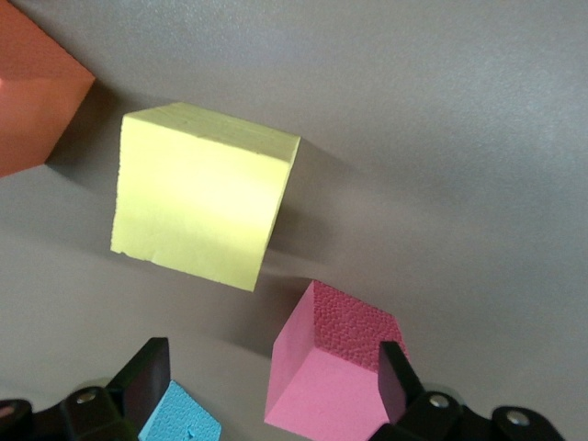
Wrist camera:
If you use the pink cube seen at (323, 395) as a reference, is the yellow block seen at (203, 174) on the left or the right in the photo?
left
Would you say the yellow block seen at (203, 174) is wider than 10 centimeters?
no
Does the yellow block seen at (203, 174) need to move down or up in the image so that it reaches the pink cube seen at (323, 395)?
down
